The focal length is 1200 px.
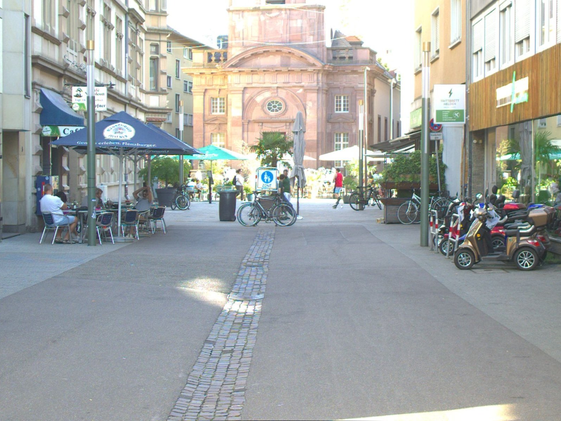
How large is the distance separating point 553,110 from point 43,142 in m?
14.3

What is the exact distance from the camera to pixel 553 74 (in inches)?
876

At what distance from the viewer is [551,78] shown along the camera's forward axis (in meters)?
22.4

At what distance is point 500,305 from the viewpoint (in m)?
15.0

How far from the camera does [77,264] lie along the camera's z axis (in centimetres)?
2073

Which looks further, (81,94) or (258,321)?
(81,94)

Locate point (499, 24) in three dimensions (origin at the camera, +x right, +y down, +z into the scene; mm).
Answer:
(5238, -4422, 28741)

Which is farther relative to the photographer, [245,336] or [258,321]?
[258,321]

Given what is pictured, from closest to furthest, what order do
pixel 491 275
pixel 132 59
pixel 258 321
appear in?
pixel 258 321 < pixel 491 275 < pixel 132 59

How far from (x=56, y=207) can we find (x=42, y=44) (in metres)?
4.87

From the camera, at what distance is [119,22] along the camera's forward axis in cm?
4435

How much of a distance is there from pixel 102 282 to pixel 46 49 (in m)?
15.5

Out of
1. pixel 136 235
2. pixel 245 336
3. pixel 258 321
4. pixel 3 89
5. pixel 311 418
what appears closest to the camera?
pixel 311 418

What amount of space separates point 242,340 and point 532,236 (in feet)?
28.9

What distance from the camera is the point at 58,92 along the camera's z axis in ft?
106

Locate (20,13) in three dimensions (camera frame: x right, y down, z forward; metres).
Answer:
(-6.07, -4.58, 28.02)

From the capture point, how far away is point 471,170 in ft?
121

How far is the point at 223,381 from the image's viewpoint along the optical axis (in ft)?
31.2

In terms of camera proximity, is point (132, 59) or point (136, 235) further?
point (132, 59)

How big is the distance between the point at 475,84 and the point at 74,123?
10614 millimetres

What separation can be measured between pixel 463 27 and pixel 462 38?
0.33 meters

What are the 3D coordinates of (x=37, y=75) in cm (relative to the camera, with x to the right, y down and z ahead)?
(-585, -322, 2884)

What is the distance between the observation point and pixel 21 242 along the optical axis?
86.1ft
